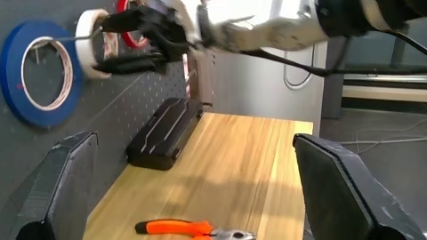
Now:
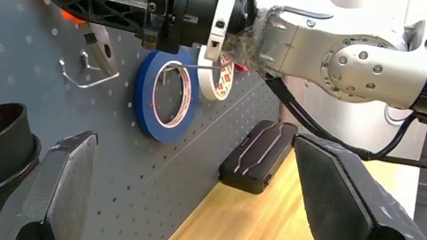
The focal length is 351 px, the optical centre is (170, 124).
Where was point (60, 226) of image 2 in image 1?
on the gripper
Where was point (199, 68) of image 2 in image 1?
[77, 41]
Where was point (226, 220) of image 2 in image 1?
[136, 201]
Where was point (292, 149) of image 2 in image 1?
[199, 122]
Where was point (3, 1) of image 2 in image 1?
out of view
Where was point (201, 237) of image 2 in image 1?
[111, 222]
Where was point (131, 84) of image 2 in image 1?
out of view
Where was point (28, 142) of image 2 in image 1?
out of view
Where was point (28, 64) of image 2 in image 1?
out of view
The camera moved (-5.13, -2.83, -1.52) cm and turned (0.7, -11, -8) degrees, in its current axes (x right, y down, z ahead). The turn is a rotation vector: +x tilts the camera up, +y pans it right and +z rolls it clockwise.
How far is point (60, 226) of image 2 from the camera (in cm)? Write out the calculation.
Same point in image 1: it moves with the camera, so can't triangulate
Depth ≈ 9.2 cm
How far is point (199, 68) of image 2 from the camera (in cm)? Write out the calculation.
Same point in image 1: (77, 41)
Lens distortion: small
Corrected for the turn = (77, 41) rotated by (-0.7, 11, 8) degrees = (158, 41)
Parallax in x = 158 − 199 = -41 px
Pixels from centre = 158 − 170 = -12 px
Depth = (focal length × move right − pixels from centre × move ahead) / parallax = (351 × (-5.13) − (-12) × (-1.52)) / (-41) = (-1800.63 − 18.24) / (-41) = -1818.87 / (-41) = 44.4 cm
